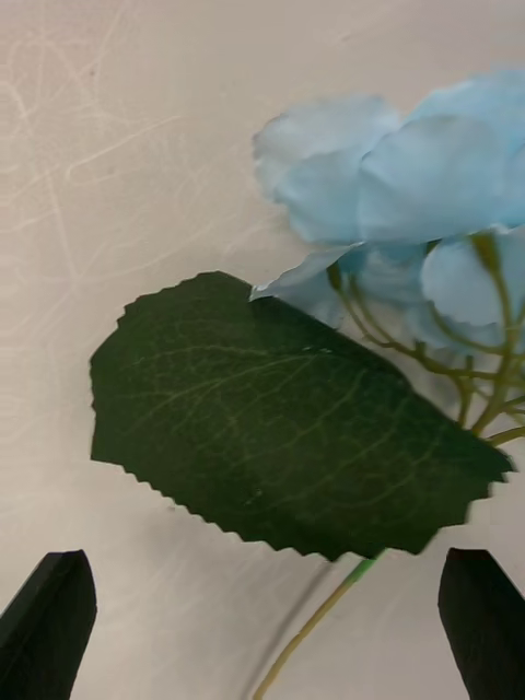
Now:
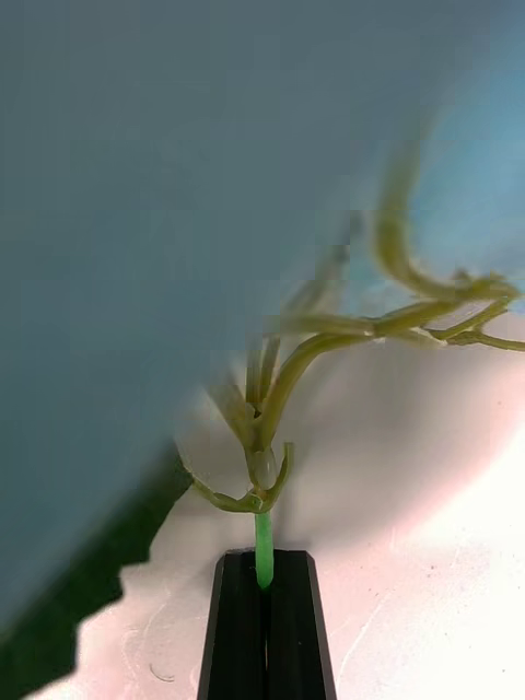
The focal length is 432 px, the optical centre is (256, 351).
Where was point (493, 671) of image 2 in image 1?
out of view
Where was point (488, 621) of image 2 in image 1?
out of view
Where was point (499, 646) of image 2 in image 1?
out of view
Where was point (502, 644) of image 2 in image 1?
out of view
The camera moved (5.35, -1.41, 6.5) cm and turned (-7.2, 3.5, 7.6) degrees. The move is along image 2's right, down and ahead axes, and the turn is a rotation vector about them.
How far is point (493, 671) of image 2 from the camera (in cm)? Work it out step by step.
Match in image 1: out of view, so can't triangulate
Depth ≈ 12.3 cm
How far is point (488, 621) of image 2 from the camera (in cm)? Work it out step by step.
Match in image 1: out of view, so can't triangulate
Depth ≈ 11.7 cm
